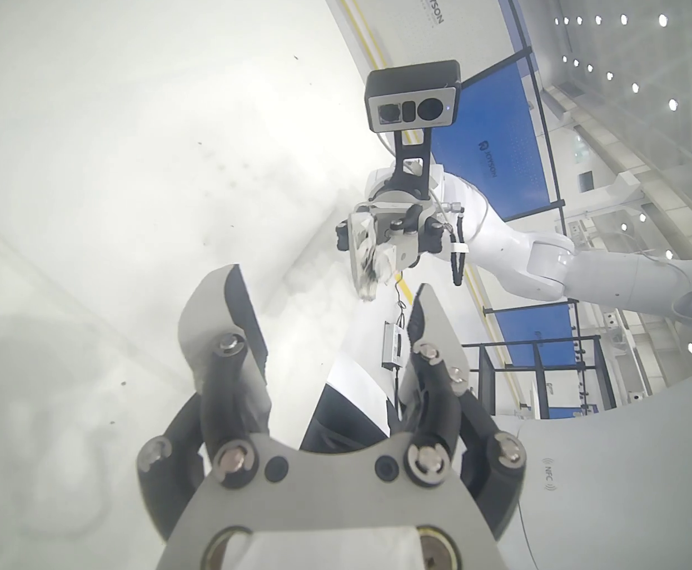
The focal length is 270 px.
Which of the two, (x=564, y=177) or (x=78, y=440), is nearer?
(x=78, y=440)

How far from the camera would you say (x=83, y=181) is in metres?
0.16

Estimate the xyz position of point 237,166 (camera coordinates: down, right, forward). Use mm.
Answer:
(-116, -106, 256)

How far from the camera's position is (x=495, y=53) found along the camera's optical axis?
2060 mm

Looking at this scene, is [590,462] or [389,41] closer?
[590,462]

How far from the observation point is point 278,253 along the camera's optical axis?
0.28m

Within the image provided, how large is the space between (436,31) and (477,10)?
0.33m

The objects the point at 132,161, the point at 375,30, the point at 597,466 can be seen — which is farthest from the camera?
the point at 375,30

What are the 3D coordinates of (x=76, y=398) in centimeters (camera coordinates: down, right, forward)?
(6.6, -15.7, 14.0)

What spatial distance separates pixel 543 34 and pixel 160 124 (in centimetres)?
670.9

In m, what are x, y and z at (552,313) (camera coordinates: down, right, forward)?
(0.394, 2.817, 3.578)

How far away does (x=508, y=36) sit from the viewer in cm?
195.6

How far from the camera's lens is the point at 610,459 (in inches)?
11.59

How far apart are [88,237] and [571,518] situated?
53.8cm

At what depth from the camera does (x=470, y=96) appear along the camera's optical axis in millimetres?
2334

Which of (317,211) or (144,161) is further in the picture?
(317,211)

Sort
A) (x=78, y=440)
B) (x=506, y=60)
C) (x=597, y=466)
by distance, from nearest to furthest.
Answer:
(x=78, y=440) → (x=597, y=466) → (x=506, y=60)

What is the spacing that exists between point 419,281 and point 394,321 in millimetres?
637

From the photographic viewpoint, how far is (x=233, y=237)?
0.24 metres

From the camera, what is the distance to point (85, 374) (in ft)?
0.48

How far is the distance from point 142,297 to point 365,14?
122.83 inches

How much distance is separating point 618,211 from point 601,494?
602.5 centimetres

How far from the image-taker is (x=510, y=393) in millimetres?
4199
